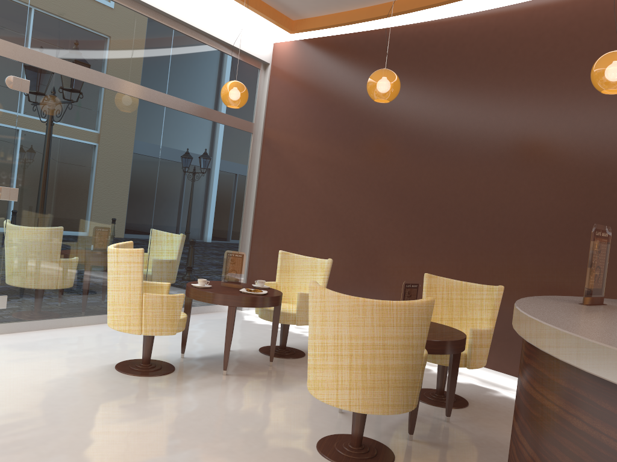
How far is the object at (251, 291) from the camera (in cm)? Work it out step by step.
Endpoints: (239, 289), (267, 293)
True size ~ 24.3 cm
Size in pixels = sqrt((267 - 239)**2 + (293 - 289)**2) = 28 px
Focal length ~ 530 px
Distance = focal length * true size / size in pixels = 530 * 24.3 / 28 = 460.0 cm
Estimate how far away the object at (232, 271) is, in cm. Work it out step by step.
Endpoints: (236, 251), (231, 287)
True size ~ 33.5 cm
Size in pixels = sqrt((236 - 231)**2 + (287 - 251)**2) = 36 px
Distance = focal length * true size / size in pixels = 530 * 33.5 / 36 = 493.2 cm
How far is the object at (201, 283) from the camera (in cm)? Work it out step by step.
Endpoints: (191, 284), (209, 284)
True size ~ 16.6 cm
Size in pixels = 209 - 191 = 18 px
Distance = focal length * true size / size in pixels = 530 * 16.6 / 18 = 488.8 cm
